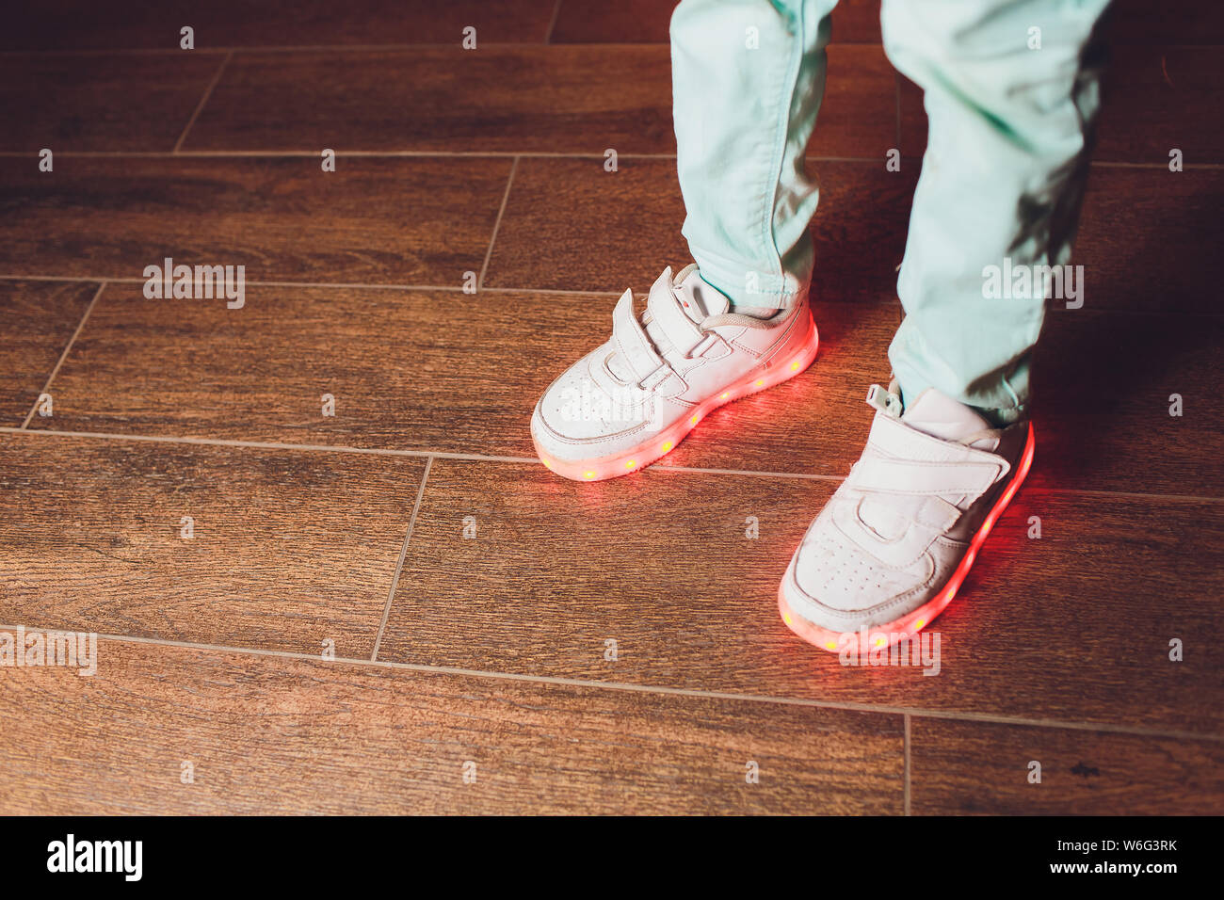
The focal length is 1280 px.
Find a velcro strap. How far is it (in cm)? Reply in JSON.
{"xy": [923, 476], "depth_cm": 69.4}
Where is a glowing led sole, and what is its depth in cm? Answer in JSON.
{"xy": [684, 425], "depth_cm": 79.7}
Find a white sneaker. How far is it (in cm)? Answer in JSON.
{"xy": [664, 377], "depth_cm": 77.6}
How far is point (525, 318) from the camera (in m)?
0.884
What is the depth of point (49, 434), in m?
0.850
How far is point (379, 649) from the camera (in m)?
0.735
